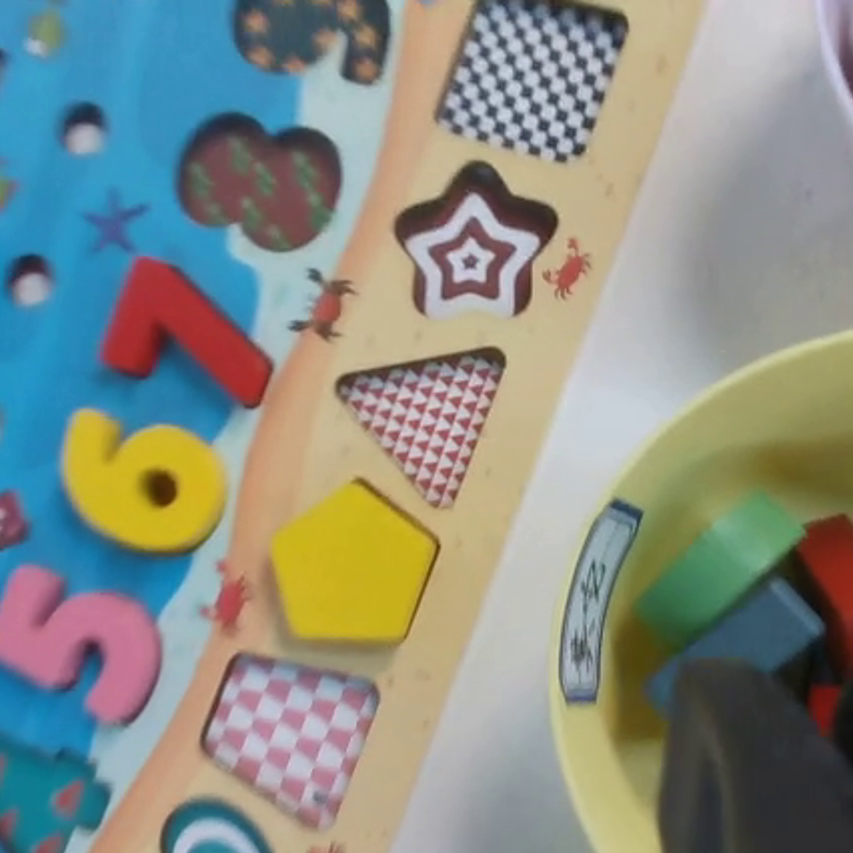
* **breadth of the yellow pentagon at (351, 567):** 3.4 cm.
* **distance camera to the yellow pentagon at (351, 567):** 25.7 cm.
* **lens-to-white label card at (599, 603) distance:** 22.7 cm.
